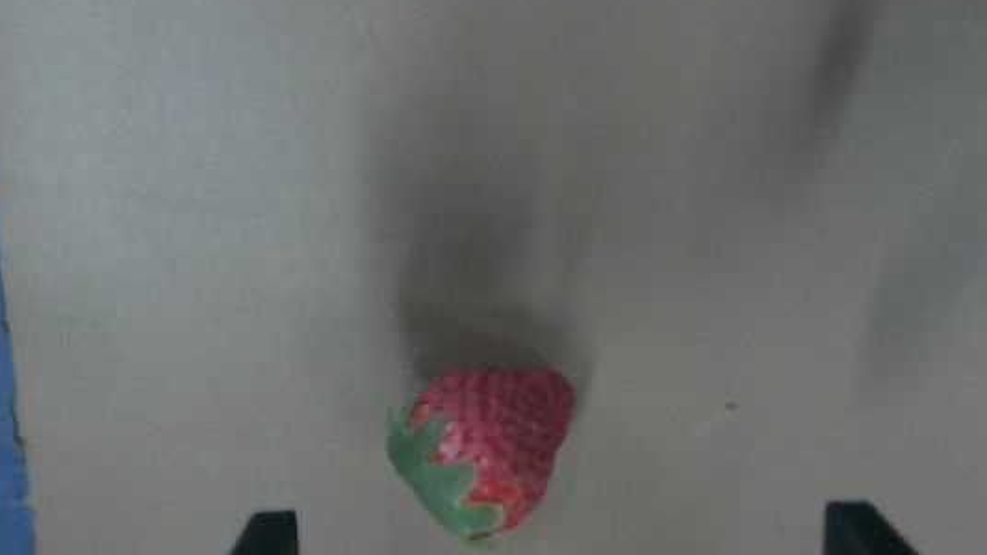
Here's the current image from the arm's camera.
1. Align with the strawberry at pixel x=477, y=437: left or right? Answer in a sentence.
Horizontally, the strawberry at pixel x=477, y=437 is offset from the gripper to the left.
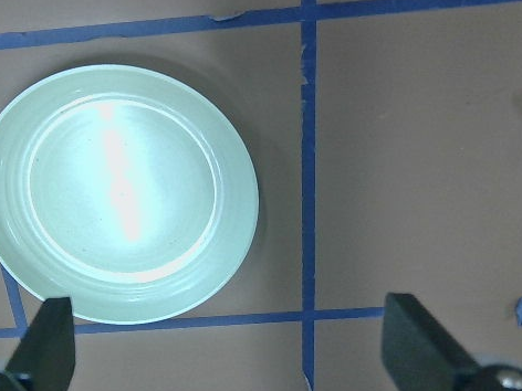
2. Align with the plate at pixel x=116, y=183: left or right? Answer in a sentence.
Horizontally, the plate at pixel x=116, y=183 is offset from the gripper to the left.
